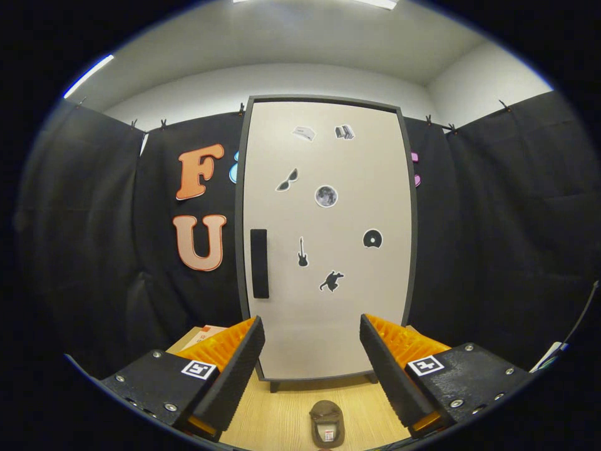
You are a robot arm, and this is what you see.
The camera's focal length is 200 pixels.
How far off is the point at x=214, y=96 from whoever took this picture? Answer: 38.0 inches.
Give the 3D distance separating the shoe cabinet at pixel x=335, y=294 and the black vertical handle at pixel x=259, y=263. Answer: 5.3 inches.
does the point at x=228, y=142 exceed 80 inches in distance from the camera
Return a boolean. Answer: False
